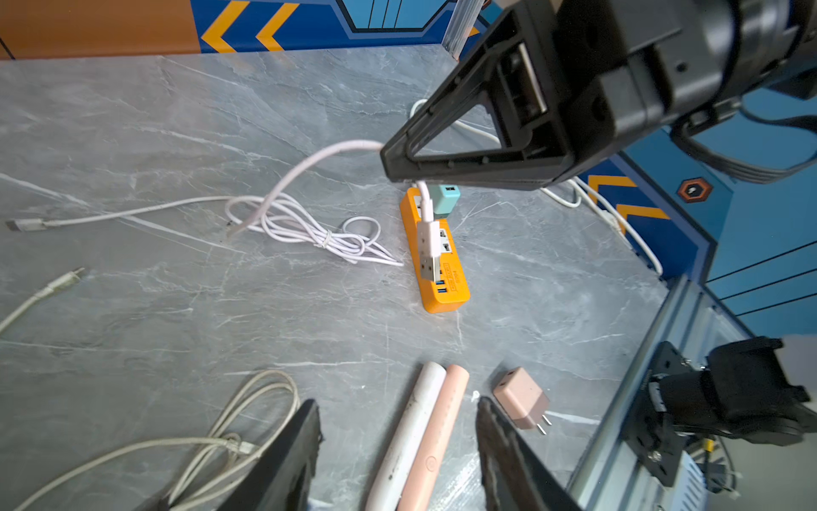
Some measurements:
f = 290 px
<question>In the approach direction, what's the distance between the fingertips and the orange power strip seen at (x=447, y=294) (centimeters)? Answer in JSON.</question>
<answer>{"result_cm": 20.9}</answer>
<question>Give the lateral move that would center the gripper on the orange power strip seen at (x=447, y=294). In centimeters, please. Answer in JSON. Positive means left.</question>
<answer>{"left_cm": -5.5}</answer>
